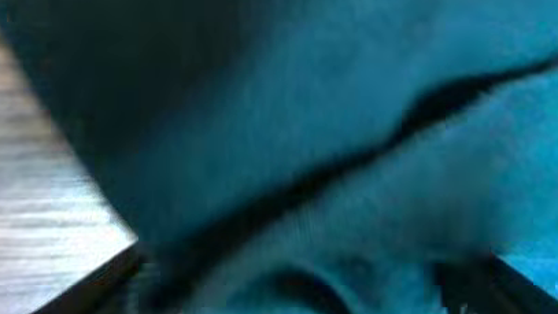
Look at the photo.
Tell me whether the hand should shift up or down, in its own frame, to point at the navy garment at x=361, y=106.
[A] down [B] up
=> [B]
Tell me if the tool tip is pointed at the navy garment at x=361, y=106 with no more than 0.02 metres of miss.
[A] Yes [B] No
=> [B]
